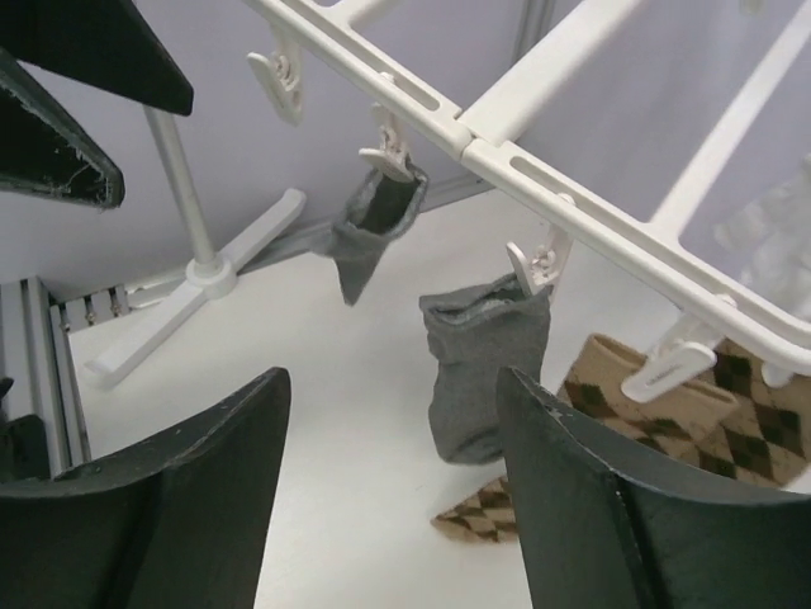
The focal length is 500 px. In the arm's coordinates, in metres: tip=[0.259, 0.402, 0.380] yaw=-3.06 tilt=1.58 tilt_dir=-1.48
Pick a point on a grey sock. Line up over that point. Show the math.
Grey sock: at (485, 329)
Going straight down, the gripper lands at: (365, 607)
Error right in the picture ≈ 0.055 m
Error up in the picture ≈ 0.087 m
Picture right, in the arm's axes = (cos(yaw), sin(yaw)) = (cos(-3.06), sin(-3.06)) = (-0.997, -0.082)
Picture up, in the arm's axes = (-sin(yaw), cos(yaw)) = (0.082, -0.997)
Move = error right × picture right + error up × picture up = 0.055 × (-0.997, -0.082) + 0.087 × (0.082, -0.997) = (-0.048, -0.091) m
Target = tip + move = (0.259, 0.402) + (-0.048, -0.091) = (0.211, 0.311) m
Length of the move = √((-0.048)² + (-0.091)²) = 0.103 m
Already lined up (within 0.02 m)? 0.103 ≥ 0.02, so no
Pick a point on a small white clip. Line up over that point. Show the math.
Small white clip: at (682, 354)
Going straight down, the gripper lands at: (365, 607)
Error right in the picture ≈ 0.133 m
Error up in the picture ≈ 0.048 m
Picture right, in the arm's axes = (cos(yaw), sin(yaw)) = (cos(-3.06), sin(-3.06)) = (-0.997, -0.082)
Picture up, in the arm's axes = (-sin(yaw), cos(yaw)) = (0.082, -0.997)
Move = error right × picture right + error up × picture up = 0.133 × (-0.997, -0.082) + 0.048 × (0.082, -0.997) = (-0.129, -0.059) m
Target = tip + move = (0.259, 0.402) + (-0.129, -0.059) = (0.130, 0.343) m
Length of the move = √((-0.129)² + (-0.059)²) = 0.142 m
Already lined up (within 0.02 m)? 0.142 ≥ 0.02, so no
